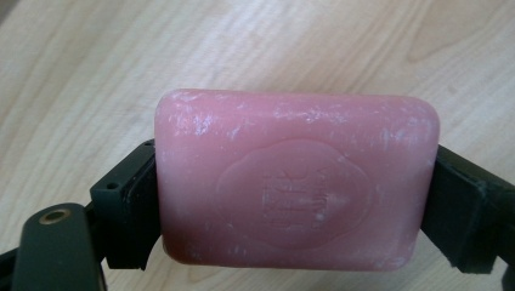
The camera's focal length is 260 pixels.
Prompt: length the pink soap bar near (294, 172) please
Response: About 7.6 cm.

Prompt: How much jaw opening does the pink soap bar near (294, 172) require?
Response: About 5.0 cm.

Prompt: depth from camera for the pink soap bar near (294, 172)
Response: About 7.0 cm.

